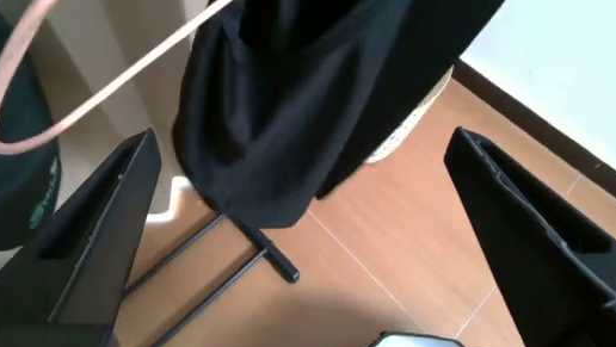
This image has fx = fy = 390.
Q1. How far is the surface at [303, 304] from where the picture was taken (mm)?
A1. about 1070 mm

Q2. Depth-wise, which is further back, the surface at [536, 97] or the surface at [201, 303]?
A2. the surface at [536, 97]

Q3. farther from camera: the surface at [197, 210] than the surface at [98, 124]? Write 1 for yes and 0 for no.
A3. 1

